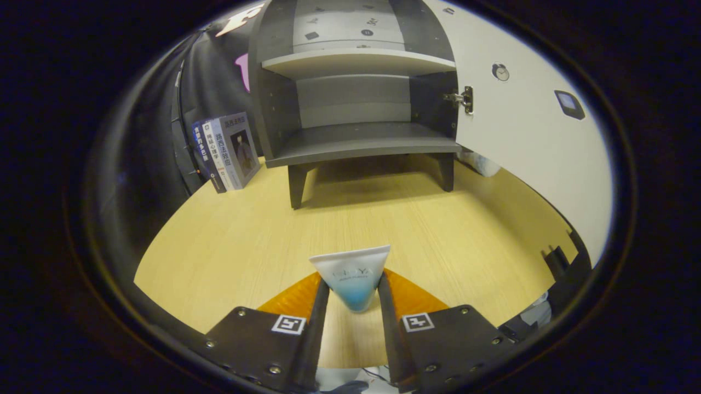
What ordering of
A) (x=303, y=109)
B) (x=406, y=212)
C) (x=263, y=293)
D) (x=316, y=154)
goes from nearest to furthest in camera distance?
(x=263, y=293), (x=316, y=154), (x=406, y=212), (x=303, y=109)

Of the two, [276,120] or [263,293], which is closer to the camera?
[263,293]

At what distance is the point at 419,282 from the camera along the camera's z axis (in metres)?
0.199

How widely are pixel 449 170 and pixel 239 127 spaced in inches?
23.28

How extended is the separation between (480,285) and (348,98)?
1.928 ft

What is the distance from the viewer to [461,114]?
0.243 metres

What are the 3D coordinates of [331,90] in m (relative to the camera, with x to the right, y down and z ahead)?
(-0.067, -0.384, 0.422)

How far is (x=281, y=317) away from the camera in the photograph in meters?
0.066

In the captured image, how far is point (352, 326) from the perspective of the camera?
0.158 m

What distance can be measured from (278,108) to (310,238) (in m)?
0.289

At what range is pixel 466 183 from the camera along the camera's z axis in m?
0.383

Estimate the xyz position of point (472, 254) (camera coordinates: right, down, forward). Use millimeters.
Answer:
(177, 87, 217)

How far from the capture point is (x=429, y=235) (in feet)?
0.871

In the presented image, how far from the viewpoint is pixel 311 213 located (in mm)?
346

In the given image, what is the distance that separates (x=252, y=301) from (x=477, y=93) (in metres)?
0.495

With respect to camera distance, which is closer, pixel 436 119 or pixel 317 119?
pixel 436 119

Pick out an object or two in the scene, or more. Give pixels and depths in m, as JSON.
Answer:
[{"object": "wooden table", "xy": [230, 241], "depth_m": 0.292}, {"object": "metal hinge", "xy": [463, 99], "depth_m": 0.217}, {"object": "white-and-blue tube", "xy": [352, 279], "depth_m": 0.116}, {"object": "dark grey cabinet", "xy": [356, 99], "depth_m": 0.451}]

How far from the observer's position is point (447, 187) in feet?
1.170
